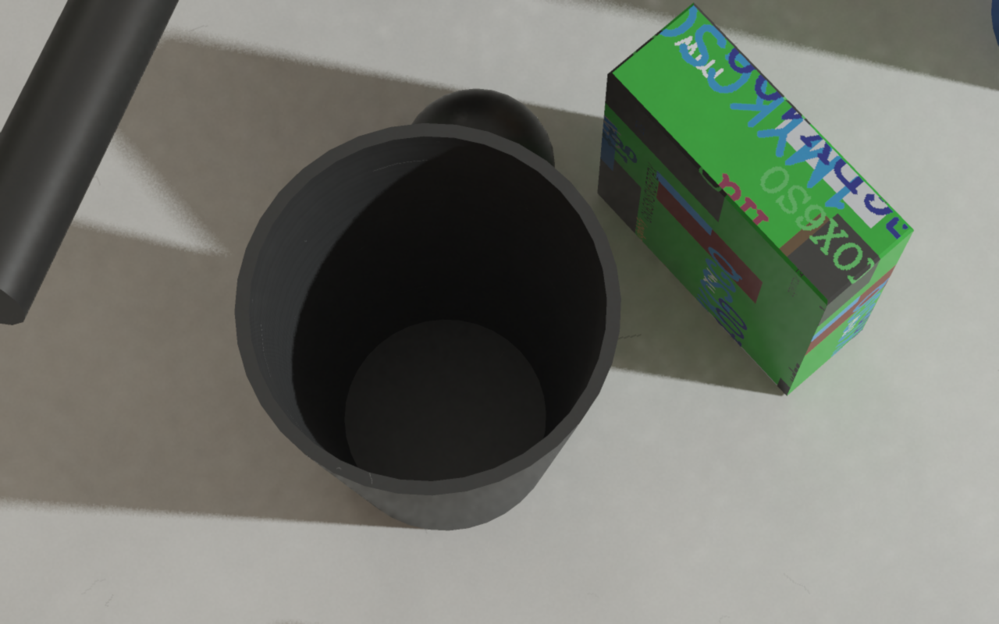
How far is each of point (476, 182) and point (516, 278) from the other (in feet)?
0.149

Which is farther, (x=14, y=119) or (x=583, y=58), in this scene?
(x=583, y=58)

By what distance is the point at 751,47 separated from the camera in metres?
0.629

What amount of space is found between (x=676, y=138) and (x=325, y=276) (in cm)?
8.7

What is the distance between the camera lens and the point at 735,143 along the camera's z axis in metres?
0.530

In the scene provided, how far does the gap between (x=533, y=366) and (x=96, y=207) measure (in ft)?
0.403

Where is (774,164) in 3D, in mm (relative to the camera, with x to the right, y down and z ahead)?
(61, -33, 529)

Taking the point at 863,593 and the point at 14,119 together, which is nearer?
the point at 14,119

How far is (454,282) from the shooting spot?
0.583 meters

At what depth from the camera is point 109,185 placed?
0.622 metres

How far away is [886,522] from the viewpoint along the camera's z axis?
1.951ft

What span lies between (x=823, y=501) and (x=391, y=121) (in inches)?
5.93

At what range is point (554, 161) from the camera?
1.961ft

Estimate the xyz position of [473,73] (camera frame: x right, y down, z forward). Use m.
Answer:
(-0.007, -0.063, 0.629)

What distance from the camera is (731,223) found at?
0.537m

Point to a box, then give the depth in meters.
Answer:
(744,199), 0.527 meters

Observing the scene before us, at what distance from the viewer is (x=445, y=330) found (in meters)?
0.606

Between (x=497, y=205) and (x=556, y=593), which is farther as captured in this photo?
(x=556, y=593)
